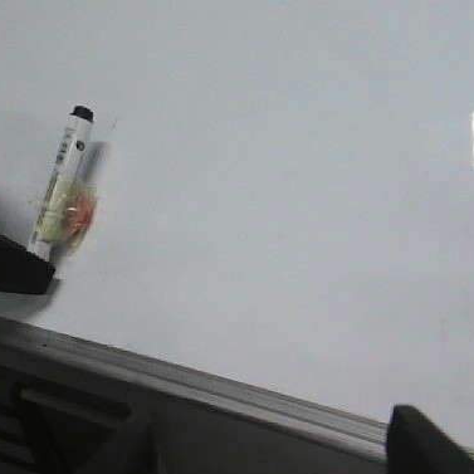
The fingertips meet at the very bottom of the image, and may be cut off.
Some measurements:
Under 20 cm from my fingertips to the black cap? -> no
